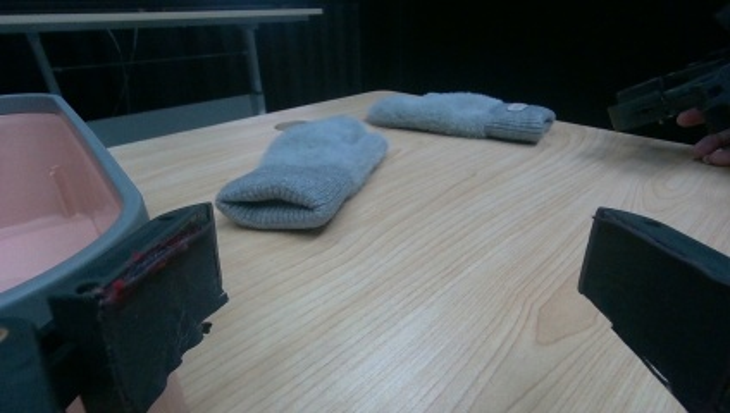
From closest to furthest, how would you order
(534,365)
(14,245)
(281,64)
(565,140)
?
(534,365), (14,245), (565,140), (281,64)

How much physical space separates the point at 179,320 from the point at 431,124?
40.6 centimetres

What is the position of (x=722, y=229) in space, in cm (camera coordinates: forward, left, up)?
(24.6, -23.7, -1.5)

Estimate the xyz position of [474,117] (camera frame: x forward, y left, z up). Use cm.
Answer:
(42.2, -12.3, 10.1)

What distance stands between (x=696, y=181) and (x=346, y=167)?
0.296 m

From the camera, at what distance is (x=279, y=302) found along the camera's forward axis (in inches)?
7.73

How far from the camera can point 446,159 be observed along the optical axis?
14.79 inches

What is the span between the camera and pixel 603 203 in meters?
0.285

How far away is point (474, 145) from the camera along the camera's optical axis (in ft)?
1.356

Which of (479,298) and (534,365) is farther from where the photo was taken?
(479,298)

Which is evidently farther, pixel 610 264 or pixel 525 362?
pixel 525 362

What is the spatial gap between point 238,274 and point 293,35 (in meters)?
1.181

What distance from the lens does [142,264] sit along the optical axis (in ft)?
0.202

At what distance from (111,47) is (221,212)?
3.412 ft

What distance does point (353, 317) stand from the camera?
7.28 inches

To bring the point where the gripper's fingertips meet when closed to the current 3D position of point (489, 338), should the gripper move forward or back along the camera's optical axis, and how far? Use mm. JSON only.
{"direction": "forward", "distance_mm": 57}

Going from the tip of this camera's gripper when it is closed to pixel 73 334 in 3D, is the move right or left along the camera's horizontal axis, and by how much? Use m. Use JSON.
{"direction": "left", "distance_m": 0.051}

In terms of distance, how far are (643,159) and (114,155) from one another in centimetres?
55.6

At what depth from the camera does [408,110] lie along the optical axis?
17.85 inches

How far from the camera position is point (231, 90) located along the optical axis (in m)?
1.231

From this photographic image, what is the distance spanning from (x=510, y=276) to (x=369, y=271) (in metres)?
0.080

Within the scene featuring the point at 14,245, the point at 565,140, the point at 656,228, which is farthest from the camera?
the point at 565,140

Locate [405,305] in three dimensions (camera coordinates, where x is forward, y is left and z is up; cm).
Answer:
(19.2, -2.1, -5.1)

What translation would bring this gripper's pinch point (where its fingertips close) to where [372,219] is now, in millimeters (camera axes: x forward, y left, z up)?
(159, 4, -2)

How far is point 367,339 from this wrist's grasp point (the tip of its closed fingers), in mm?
80

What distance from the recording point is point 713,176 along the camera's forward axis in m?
0.323

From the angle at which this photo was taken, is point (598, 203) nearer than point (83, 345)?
No
